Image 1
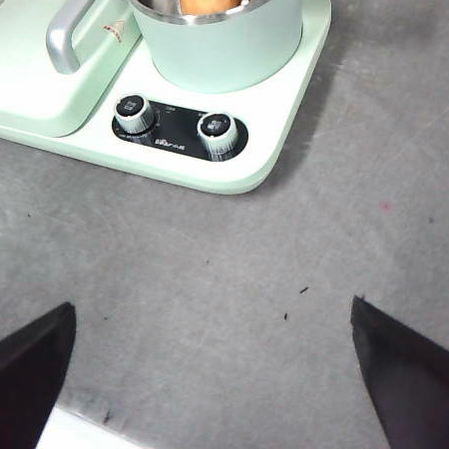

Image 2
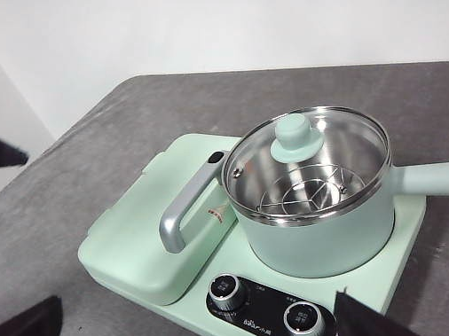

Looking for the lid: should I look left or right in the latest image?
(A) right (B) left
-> A
